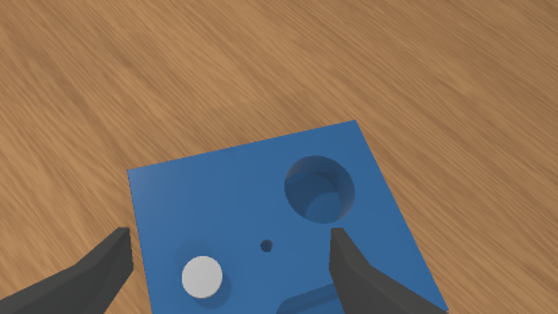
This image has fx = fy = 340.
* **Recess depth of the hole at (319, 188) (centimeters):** 2.4 centimetres
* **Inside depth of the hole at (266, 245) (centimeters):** 0.7 centimetres
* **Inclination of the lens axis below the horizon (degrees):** 62 degrees
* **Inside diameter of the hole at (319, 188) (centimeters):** 4.0 centimetres
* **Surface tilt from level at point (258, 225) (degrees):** 0 degrees
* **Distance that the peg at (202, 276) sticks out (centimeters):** 0.7 centimetres
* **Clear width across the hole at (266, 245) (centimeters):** 0.6 centimetres
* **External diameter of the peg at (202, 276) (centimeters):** 1.8 centimetres
